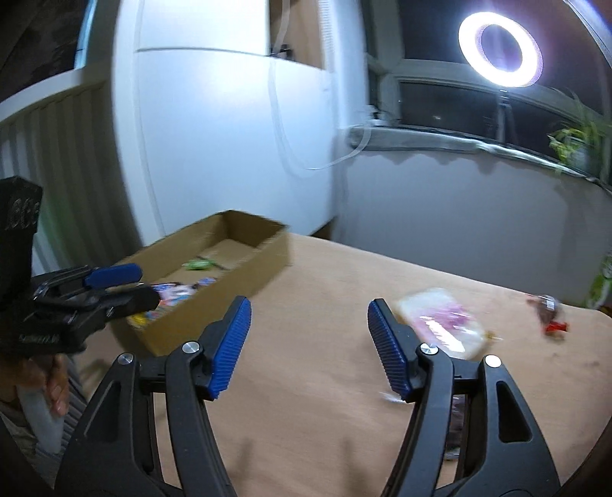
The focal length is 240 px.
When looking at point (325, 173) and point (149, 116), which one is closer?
point (149, 116)

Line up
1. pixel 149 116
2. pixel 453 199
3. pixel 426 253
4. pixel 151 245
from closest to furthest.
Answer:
1. pixel 149 116
2. pixel 151 245
3. pixel 453 199
4. pixel 426 253

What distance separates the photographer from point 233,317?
0.098 m

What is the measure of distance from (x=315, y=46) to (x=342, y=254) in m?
0.713

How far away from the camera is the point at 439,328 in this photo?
19.5 cm

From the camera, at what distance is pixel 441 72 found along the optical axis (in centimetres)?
92.9

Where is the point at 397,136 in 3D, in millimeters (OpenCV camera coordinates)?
(276, -324, 632)

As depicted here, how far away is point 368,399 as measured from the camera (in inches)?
6.73

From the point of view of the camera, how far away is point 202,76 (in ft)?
1.029

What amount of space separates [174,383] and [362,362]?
0.649 feet

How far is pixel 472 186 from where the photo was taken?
557mm

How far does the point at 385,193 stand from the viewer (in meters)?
0.734

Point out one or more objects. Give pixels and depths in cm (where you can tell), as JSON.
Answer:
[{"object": "small red-wrapped snack", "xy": [551, 312]}, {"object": "cardboard box", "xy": [264, 264], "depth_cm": 31.3}]

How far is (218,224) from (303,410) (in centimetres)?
35.8

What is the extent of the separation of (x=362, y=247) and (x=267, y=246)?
2.034ft

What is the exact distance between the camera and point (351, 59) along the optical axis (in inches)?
27.46

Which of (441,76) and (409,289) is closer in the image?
(409,289)

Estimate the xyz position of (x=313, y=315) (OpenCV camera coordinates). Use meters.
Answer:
(0.008, 0.088, 0.275)
